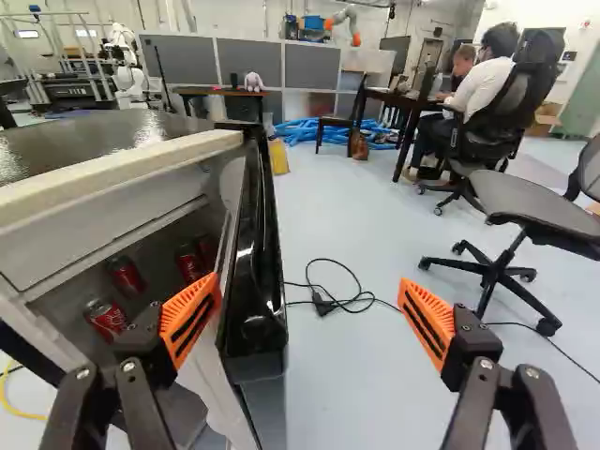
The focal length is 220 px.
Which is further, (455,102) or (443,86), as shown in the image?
(443,86)

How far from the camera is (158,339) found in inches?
4.33

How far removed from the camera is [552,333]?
994mm

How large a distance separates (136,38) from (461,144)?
11.013 ft

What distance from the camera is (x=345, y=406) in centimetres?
75.5

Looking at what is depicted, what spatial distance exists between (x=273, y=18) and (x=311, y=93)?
432.7 centimetres

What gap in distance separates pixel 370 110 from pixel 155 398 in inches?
174.78

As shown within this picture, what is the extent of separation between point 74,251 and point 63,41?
6.807 m

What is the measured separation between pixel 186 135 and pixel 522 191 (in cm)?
128.2

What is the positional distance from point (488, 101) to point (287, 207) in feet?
5.120

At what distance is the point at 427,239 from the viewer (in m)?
1.583

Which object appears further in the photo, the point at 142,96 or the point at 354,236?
the point at 142,96

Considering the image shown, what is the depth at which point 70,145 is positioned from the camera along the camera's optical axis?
1.070 feet

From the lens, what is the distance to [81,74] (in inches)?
145.94

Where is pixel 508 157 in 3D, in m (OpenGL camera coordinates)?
(1.575, 0.610, -1.734)

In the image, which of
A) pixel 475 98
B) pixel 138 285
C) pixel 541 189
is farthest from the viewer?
pixel 475 98

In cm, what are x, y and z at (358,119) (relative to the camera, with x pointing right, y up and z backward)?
(64.5, 149.0, -289.6)

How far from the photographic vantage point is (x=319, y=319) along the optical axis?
3.331ft

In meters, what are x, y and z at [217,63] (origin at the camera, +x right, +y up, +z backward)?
(-1.146, 2.157, -2.787)

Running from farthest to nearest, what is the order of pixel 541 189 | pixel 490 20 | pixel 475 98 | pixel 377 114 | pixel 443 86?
pixel 490 20 > pixel 377 114 > pixel 443 86 > pixel 475 98 > pixel 541 189

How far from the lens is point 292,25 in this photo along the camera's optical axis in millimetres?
2929

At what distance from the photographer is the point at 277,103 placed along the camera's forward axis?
3.329 m
